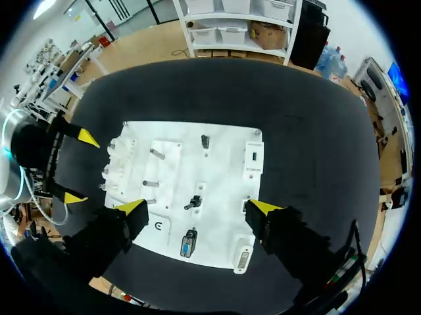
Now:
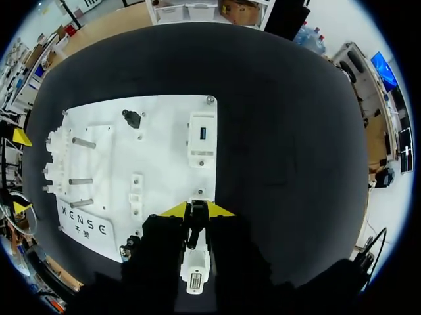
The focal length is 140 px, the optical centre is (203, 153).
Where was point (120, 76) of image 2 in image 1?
[182, 102]
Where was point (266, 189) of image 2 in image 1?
[292, 198]
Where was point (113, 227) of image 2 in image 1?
[171, 224]
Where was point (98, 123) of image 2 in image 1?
[165, 139]
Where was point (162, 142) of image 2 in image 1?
[223, 160]
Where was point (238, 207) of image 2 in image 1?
hidden
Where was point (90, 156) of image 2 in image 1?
[158, 165]
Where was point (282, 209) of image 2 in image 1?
[303, 215]
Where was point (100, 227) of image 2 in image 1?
[157, 224]
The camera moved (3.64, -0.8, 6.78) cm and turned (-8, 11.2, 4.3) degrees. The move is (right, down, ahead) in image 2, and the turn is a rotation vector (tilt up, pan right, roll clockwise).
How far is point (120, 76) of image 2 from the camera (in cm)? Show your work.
In image 1: (182, 102)
Lens distortion: too large to triangulate
Depth by eye ≈ 18.1 cm
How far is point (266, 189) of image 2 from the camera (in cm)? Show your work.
In image 1: (292, 198)
Lens distortion: too large to triangulate
Depth by eye ≈ 16.3 cm
